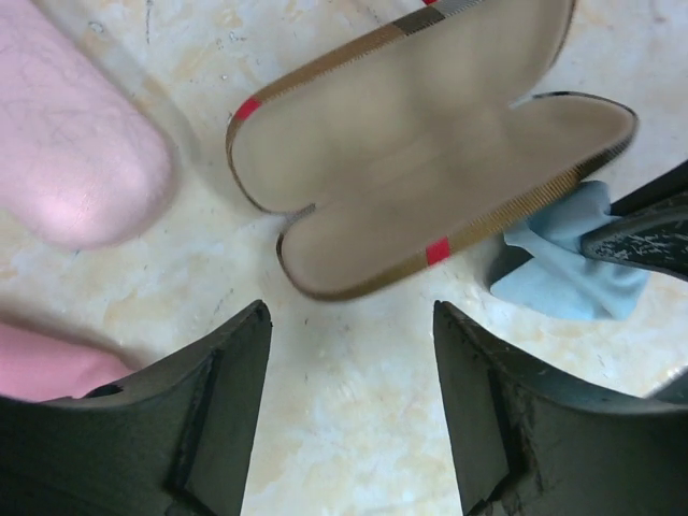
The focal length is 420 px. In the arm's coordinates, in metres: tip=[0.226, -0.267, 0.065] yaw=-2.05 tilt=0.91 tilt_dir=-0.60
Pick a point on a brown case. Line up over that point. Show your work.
Brown case: pixel (404, 147)
Where the gripper would land: (337, 302)
Offset right in the picture ≈ 0.032 m
Offset up in the picture ≈ 0.074 m
Picture right, in the arm's axes = (cos(yaw), sin(yaw)) = (cos(-2.05), sin(-2.05)) = (-0.461, -0.887)
Picture up, in the arm's axes = (-sin(yaw), cos(yaw)) = (0.887, -0.461)
Move = offset right * picture right + offset up * picture up = 0.032 * (-0.461, -0.887) + 0.074 * (0.887, -0.461) = (0.051, -0.062) m
Target = tip + move = (0.226, -0.267) + (0.051, -0.062) = (0.277, -0.329) m
Distance to move = sqrt(0.051^2 + (-0.062)^2) = 0.080 m
Lined up to begin with (within 0.02 m)? 0.080 >= 0.02, so no
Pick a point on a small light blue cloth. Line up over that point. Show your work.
Small light blue cloth: pixel (560, 284)
Where the gripper would land: (337, 302)
Offset right in the picture ≈ 0.090 m
Offset up in the picture ≈ 0.009 m
Picture right, in the arm's axes = (cos(yaw), sin(yaw)) = (cos(-2.05), sin(-2.05)) = (-0.461, -0.887)
Picture up, in the arm's axes = (-sin(yaw), cos(yaw)) = (0.887, -0.461)
Move = offset right * picture right + offset up * picture up = 0.090 * (-0.461, -0.887) + 0.009 * (0.887, -0.461) = (-0.034, -0.084) m
Target = tip + move = (0.226, -0.267) + (-0.034, -0.084) = (0.192, -0.351) m
Distance to move = sqrt((-0.034)^2 + (-0.084)^2) = 0.091 m
Lined up to begin with (within 0.02 m)? 0.091 >= 0.02, so no
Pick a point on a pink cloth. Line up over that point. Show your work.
Pink cloth: pixel (41, 368)
Where the gripper would land: (337, 302)
Offset right in the picture ≈ -0.121 m
Offset up in the picture ≈ -0.023 m
Picture right, in the arm's axes = (cos(yaw), sin(yaw)) = (cos(-2.05), sin(-2.05)) = (-0.461, -0.887)
Picture up, in the arm's axes = (-sin(yaw), cos(yaw)) = (0.887, -0.461)
Move = offset right * picture right + offset up * picture up = -0.121 * (-0.461, -0.887) + (-0.023) * (0.887, -0.461) = (0.035, 0.118) m
Target = tip + move = (0.226, -0.267) + (0.035, 0.118) = (0.261, -0.149) m
Distance to move = sqrt(0.035^2 + 0.118^2) = 0.123 m
Lined up to begin with (within 0.02 m)? 0.123 >= 0.02, so no
